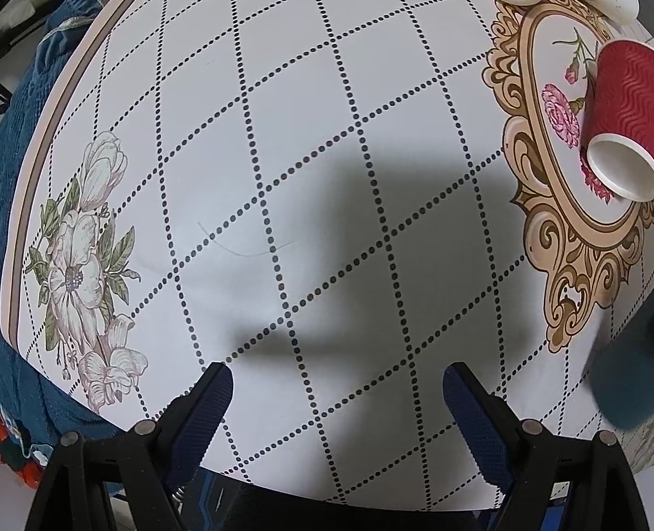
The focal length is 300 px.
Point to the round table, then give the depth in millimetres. [285, 145], 326mm
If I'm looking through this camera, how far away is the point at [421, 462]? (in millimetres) 337mm
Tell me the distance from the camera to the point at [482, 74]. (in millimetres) 316mm
